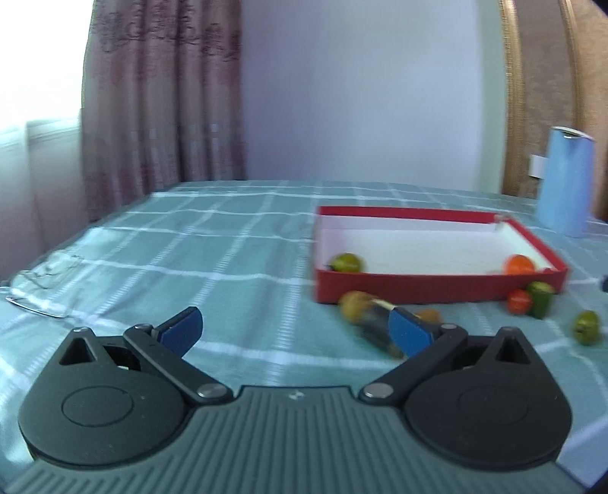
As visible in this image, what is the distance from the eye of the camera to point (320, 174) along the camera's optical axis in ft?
4.239

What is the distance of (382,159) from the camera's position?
1.163 m

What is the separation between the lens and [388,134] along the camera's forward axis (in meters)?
1.111

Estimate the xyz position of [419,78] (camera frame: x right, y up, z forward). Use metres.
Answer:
(0.515, 0.682, 0.965)

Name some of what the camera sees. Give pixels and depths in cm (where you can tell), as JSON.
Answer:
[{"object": "yellowish fruit", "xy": [355, 301], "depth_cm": 21.9}, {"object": "red box", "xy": [436, 286], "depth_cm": 23.0}, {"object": "green fruit", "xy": [586, 326]}, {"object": "dark block", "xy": [376, 326], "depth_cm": 18.9}, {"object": "red tomato", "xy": [520, 301], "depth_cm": 20.8}]

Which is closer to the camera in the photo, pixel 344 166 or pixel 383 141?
pixel 383 141

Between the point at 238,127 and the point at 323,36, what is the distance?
618mm

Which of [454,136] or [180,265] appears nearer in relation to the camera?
[180,265]

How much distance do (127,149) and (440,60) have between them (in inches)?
49.49

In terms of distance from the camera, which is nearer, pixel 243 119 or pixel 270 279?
pixel 270 279

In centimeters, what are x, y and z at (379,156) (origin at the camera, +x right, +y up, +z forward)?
(35.8, 36.8, 116.3)

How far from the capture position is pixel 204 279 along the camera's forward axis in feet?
0.948

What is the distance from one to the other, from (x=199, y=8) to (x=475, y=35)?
115.5 cm

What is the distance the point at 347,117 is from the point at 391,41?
41.6 centimetres

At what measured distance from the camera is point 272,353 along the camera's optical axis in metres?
0.194

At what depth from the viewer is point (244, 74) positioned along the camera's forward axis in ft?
4.001

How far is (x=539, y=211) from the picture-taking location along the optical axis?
0.469 m

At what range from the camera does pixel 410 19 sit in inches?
34.12
